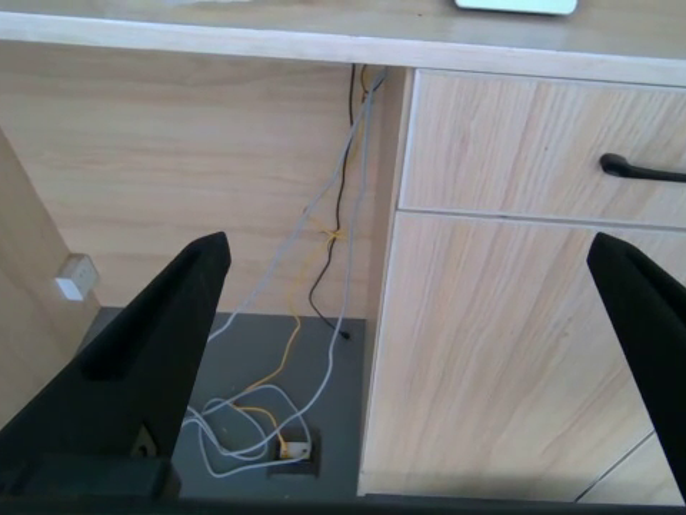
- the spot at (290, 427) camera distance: 1.165 m
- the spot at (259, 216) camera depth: 1.130 m
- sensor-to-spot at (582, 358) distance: 0.537 m
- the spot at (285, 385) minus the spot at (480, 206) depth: 0.853 m
